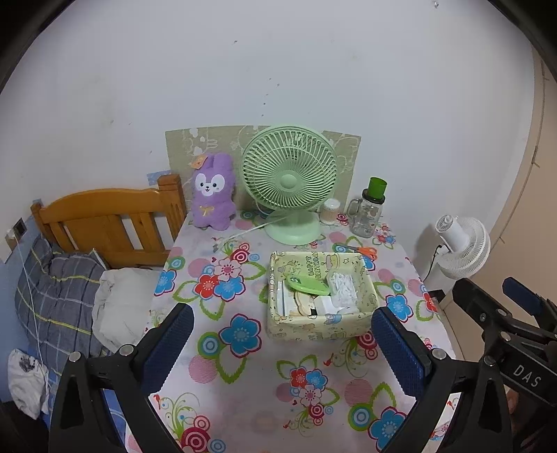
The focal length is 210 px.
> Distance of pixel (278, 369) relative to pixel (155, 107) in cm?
74.6 cm
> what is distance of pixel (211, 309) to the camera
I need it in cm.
43.6 cm
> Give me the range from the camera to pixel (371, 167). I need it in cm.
65.4 cm
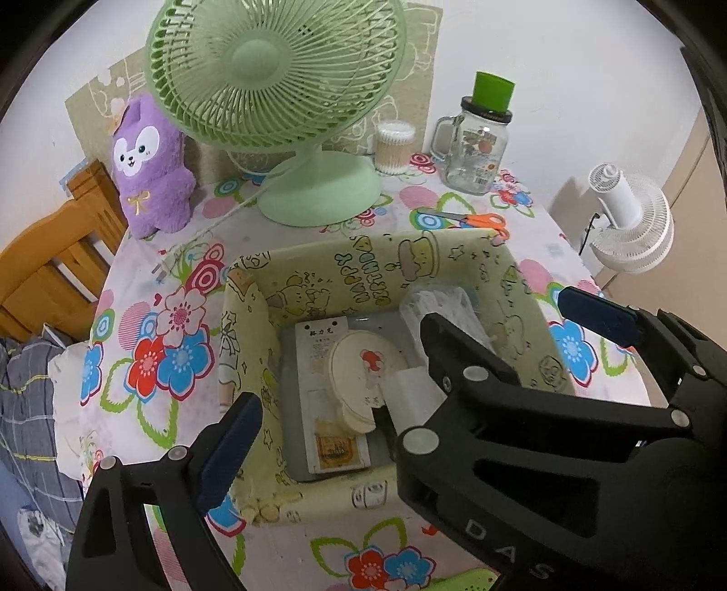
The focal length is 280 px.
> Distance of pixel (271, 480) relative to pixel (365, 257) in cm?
15.6 cm
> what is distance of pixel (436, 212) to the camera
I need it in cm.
35.1 cm
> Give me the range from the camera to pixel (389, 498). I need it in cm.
10.5 cm
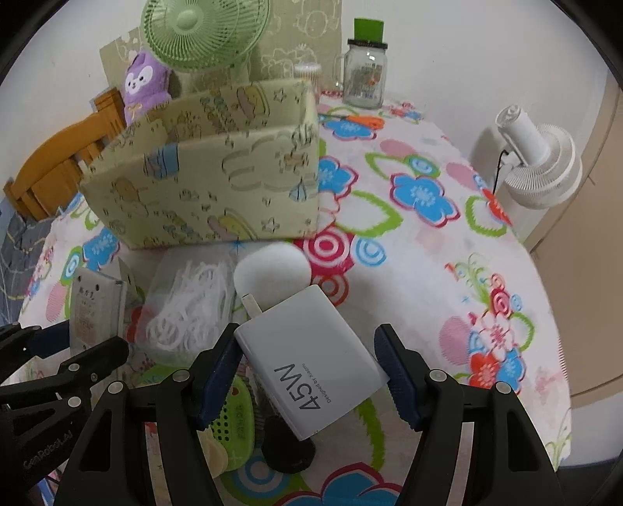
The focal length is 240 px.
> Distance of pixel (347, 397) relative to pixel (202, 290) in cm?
12.1 cm
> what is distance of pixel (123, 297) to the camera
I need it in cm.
11.4 cm
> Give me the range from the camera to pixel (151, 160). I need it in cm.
11.8 cm
